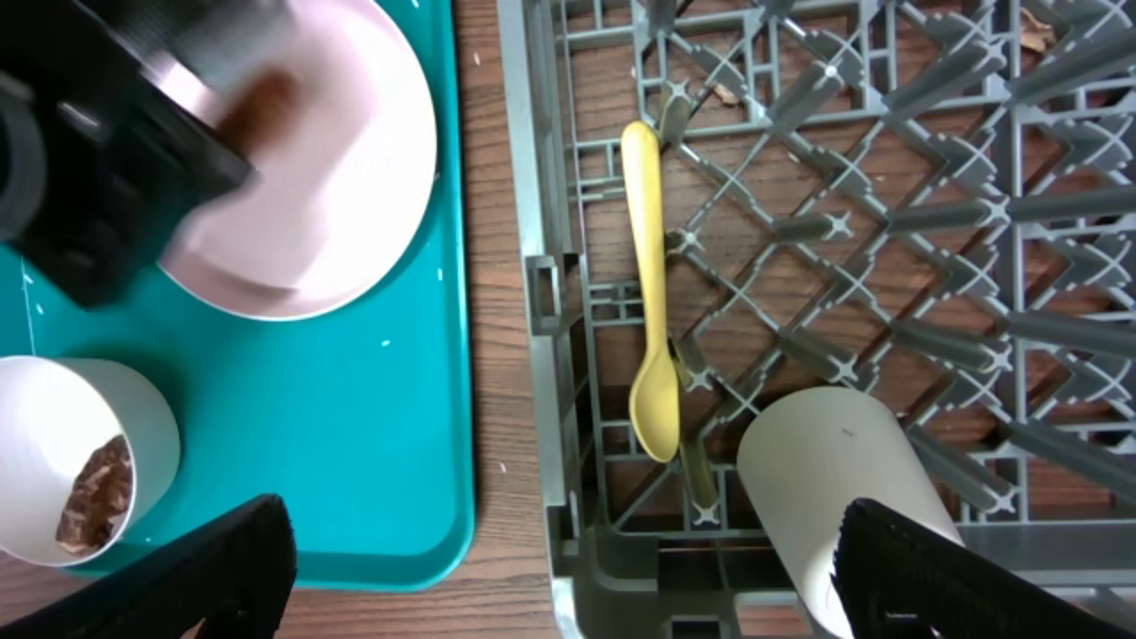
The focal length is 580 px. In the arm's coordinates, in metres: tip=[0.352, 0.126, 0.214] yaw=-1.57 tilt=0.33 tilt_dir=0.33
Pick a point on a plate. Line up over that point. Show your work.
Plate: pixel (290, 247)
Where the gripper would land: (608, 337)
Gap right in the image ≈ -0.180 m
Gap up in the image ≈ 0.046 m
Image right, in the arm's axes = (cos(yaw), sin(yaw)) = (cos(-1.57), sin(-1.57)) = (0.001, -1.000)
Image up, in the arm's axes = (-sin(yaw), cos(yaw)) = (1.000, 0.001)
Move = gap right * image right + gap up * image up = -0.180 * (0.001, -1.000) + 0.046 * (1.000, 0.001) = (0.046, 0.180) m
New position = tip + move = (0.352, 0.126) + (0.046, 0.180) = (0.398, 0.306) m
Length of the move = sqrt(0.046^2 + 0.180^2) = 0.186 m
Lined up to begin with (within 0.02 m)? 0.186 >= 0.02, so no
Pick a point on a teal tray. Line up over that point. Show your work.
Teal tray: pixel (322, 402)
Where the gripper would land: (608, 337)
Gap right in the image ≈ -0.166 m
Gap up in the image ≈ -0.044 m
Image right, in the arm's axes = (cos(yaw), sin(yaw)) = (cos(-1.57), sin(-1.57)) = (0.001, -1.000)
Image up, in the arm's axes = (-sin(yaw), cos(yaw)) = (1.000, 0.001)
Move = gap right * image right + gap up * image up = -0.166 * (0.001, -1.000) + (-0.044) * (1.000, 0.001) = (-0.044, 0.166) m
New position = tip + move = (0.352, 0.126) + (-0.044, 0.166) = (0.308, 0.292) m
Length of the move = sqrt((-0.044)^2 + 0.166^2) = 0.172 m
Lined up to begin with (within 0.02 m)? 0.172 >= 0.02, so no
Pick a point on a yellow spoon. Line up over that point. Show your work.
Yellow spoon: pixel (657, 380)
Where the gripper would land: (608, 337)
Gap right in the image ≈ 0.024 m
Gap up in the image ≈ -0.015 m
Image right, in the arm's axes = (cos(yaw), sin(yaw)) = (cos(-1.57), sin(-1.57)) = (0.001, -1.000)
Image up, in the arm's axes = (-sin(yaw), cos(yaw)) = (1.000, 0.001)
Move = gap right * image right + gap up * image up = 0.024 * (0.001, -1.000) + (-0.015) * (1.000, 0.001) = (-0.015, -0.024) m
New position = tip + move = (0.352, 0.126) + (-0.015, -0.024) = (0.337, 0.102) m
Length of the move = sqrt((-0.015)^2 + (-0.024)^2) = 0.028 m
Lined up to begin with (within 0.02 m)? 0.028 >= 0.02, so no
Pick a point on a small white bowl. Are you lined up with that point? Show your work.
Small white bowl: pixel (54, 435)
Where the gripper would land: (608, 337)
Gap right in the image ≈ -0.336 m
Gap up in the image ≈ -0.069 m
Image right, in the arm's axes = (cos(yaw), sin(yaw)) = (cos(-1.57), sin(-1.57)) = (0.001, -1.000)
Image up, in the arm's axes = (-sin(yaw), cos(yaw)) = (1.000, 0.001)
Move = gap right * image right + gap up * image up = -0.336 * (0.001, -1.000) + (-0.069) * (1.000, 0.001) = (-0.069, 0.336) m
New position = tip + move = (0.352, 0.126) + (-0.069, 0.336) = (0.283, 0.462) m
Length of the move = sqrt((-0.069)^2 + 0.336^2) = 0.343 m
Lined up (within 0.02 m)? 0.343 >= 0.02, so no
